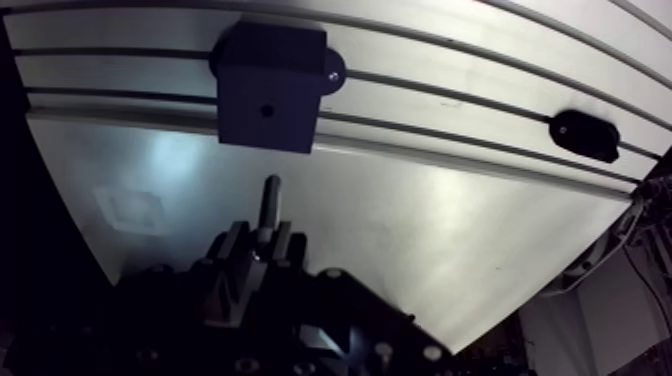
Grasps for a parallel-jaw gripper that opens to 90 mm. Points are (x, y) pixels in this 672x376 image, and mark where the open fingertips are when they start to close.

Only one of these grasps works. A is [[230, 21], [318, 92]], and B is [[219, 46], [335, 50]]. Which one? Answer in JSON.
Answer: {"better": "B", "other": "finger_hits_object"}

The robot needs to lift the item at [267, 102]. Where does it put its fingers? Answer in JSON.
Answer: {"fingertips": [[218, 52], [334, 64]]}

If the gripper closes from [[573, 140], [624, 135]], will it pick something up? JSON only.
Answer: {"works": false, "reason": "slips"}

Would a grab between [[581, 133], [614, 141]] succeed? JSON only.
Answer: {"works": false, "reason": "slips"}

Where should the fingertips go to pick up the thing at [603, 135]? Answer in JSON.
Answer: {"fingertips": [[575, 163], [605, 108]]}

